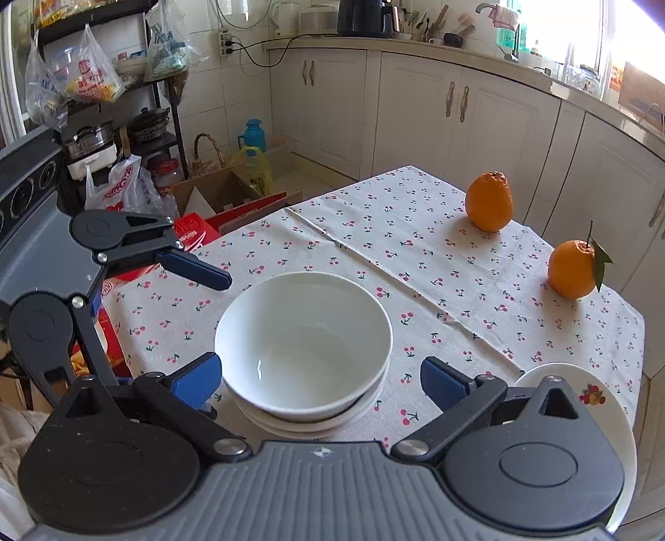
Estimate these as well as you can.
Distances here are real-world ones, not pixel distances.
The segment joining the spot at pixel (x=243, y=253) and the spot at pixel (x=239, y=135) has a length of 1663 millimetres.
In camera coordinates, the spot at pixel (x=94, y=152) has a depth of 929 millimetres.
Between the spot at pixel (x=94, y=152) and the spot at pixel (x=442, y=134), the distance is 1407 millimetres.
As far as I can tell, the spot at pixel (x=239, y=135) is 1725 millimetres from the camera.
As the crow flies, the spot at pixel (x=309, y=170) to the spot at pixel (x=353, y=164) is 360 millimetres.
